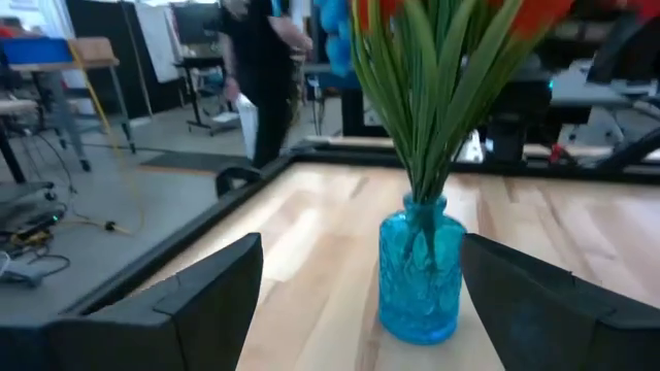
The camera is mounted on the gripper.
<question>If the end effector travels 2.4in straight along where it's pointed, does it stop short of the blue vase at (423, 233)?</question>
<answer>yes</answer>
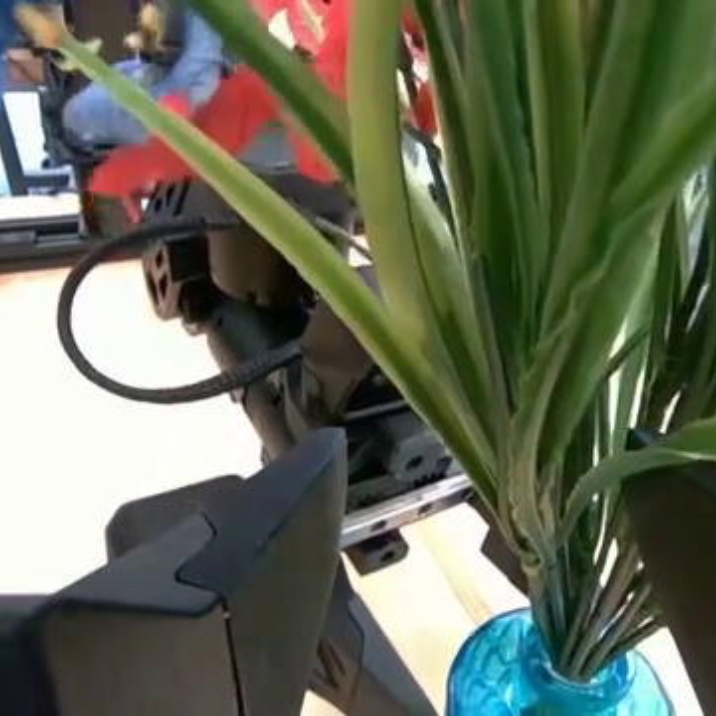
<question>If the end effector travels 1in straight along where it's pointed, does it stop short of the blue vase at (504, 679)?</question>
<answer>yes</answer>
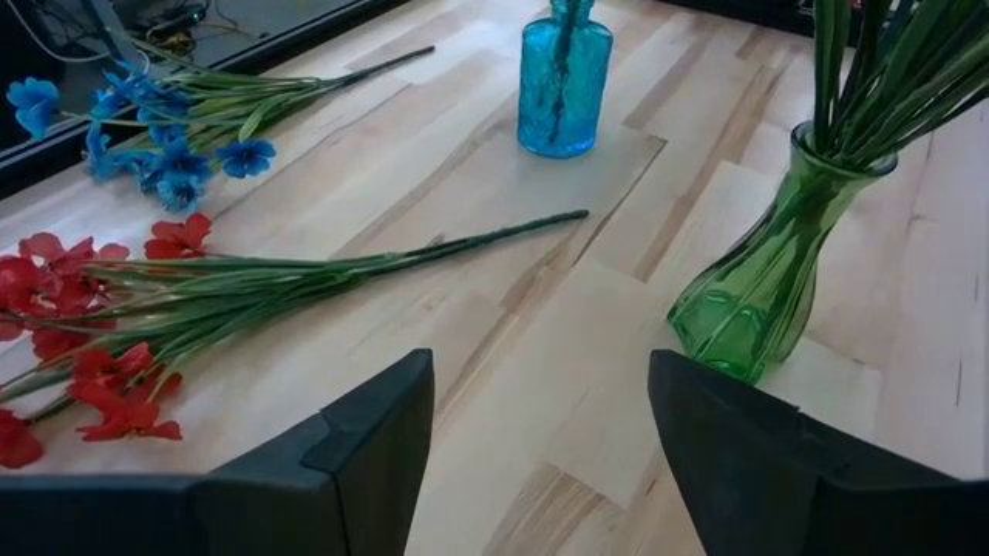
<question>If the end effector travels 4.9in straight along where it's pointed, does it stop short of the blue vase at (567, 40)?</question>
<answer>yes</answer>
